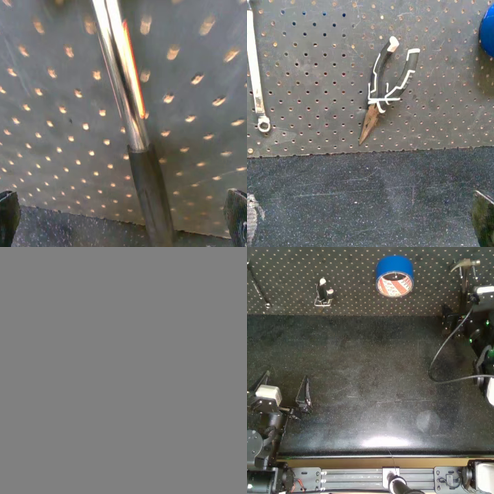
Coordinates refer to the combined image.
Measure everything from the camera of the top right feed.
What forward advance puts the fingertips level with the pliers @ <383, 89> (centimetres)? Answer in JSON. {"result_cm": 25.8}
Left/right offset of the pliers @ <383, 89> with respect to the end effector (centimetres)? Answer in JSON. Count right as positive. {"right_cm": 2.2}
